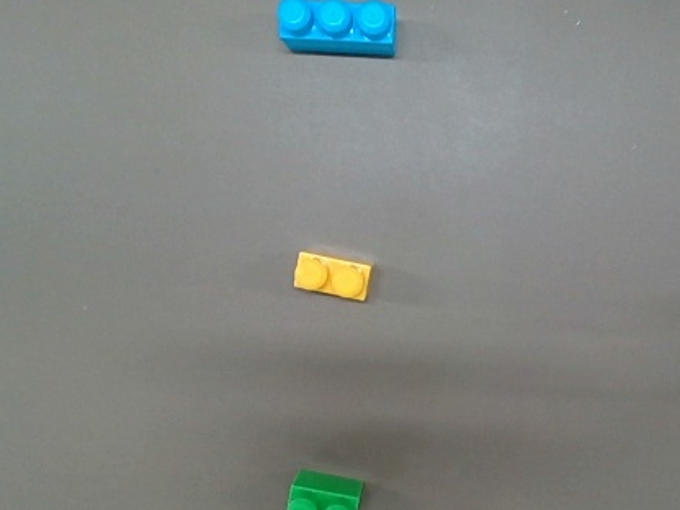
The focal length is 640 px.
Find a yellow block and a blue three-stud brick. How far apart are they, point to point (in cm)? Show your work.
Yellow block: pixel (319, 273), depth ≈ 53.4 cm
Blue three-stud brick: pixel (334, 25), depth ≈ 51.1 cm
Difference across the image ≈ 20.1 cm
Depth difference = 53.4 − 51.1 = 2.3 cm
Total distance = √(difference across the image² + depth difference²) = √(20.1² + 2.3²) = 20.2 cm
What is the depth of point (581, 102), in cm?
55.7
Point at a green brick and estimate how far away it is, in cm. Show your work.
Position in the image: (326, 499)
Edges: (290, 495), (356, 508)
Span in the image = √((356 − 290)² + (508 − 495)²) = 67 px
Actual span ≈ 6.0 cm
Depth = focal length × actual span / span in the image = 640 × 6.0 / 67 = 57.3 cm
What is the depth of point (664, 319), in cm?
58.2
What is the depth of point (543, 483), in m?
0.60
